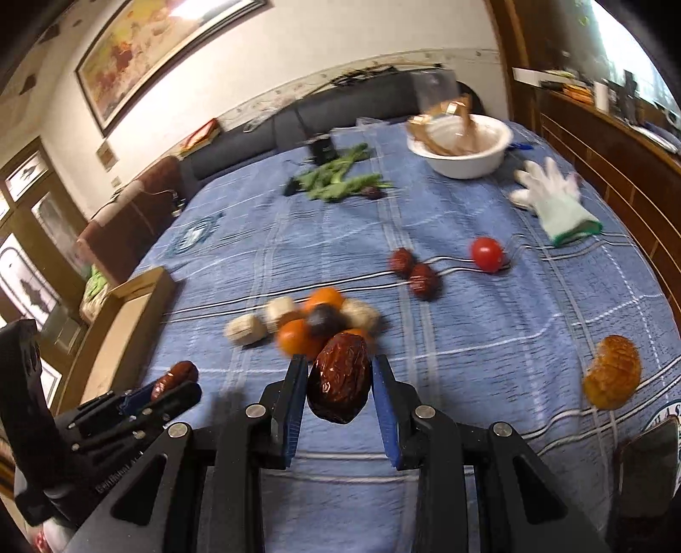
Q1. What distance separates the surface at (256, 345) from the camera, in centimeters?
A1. 22.8 cm

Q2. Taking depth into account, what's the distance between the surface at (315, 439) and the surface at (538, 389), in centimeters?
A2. 15.2 cm

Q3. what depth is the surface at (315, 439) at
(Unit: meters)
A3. 0.155 m

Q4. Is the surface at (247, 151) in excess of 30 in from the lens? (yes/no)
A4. Yes

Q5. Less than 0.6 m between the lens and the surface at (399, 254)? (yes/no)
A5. Yes

